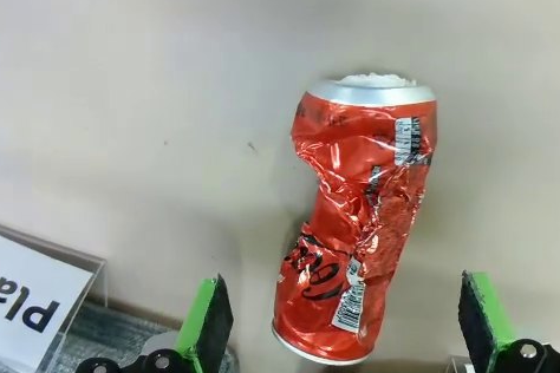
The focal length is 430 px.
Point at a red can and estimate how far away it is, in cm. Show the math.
Position in the image: (358, 224)
Edges: (340, 365), (370, 73)
Apparent size = √((370 - 340)² + (365 - 73)²) = 294 px
Real size ≈ 12.6 cm
Distance from the camera = focal length × real size / apparent size = 430 × 12.6 / 294 = 18.4 cm
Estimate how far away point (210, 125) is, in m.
0.20
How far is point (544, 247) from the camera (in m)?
0.22
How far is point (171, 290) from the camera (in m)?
0.22
